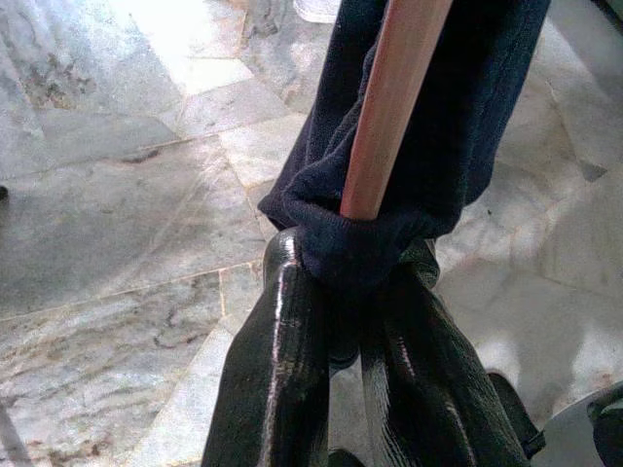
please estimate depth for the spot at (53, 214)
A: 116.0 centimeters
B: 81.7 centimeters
B
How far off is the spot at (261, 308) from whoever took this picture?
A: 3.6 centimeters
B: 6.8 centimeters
B
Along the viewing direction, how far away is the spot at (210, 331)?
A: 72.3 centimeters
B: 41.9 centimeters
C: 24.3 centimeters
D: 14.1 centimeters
A
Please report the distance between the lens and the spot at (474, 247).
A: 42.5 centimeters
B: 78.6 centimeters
B
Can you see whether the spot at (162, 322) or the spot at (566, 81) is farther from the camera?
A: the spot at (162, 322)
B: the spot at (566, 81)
B
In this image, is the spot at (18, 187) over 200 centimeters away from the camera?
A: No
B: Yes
A
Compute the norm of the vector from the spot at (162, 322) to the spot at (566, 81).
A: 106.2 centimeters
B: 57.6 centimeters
A
